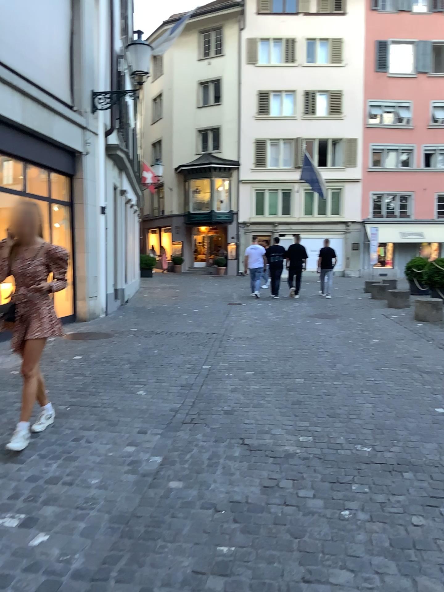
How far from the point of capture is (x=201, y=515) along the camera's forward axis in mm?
2486

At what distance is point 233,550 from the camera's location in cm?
219

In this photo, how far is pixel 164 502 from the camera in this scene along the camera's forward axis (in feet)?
8.64

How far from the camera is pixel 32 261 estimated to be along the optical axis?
11.3 ft

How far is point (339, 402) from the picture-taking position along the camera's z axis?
424 cm

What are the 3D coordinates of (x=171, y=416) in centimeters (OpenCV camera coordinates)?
(-40, 103, 397)

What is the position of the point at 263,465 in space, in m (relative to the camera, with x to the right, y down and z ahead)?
(0.27, 1.09, 3.06)

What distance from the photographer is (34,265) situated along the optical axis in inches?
136

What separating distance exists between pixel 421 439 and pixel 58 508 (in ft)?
7.89

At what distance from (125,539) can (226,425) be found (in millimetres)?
1550

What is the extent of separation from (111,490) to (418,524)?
162 centimetres

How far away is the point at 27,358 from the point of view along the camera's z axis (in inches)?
135

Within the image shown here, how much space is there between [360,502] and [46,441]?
2.12 m

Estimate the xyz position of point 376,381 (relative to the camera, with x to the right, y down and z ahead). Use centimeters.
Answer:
(153, 90, 481)

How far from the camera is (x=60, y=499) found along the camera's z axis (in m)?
2.65

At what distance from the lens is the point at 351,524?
2363mm

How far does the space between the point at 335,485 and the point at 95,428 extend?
184 cm
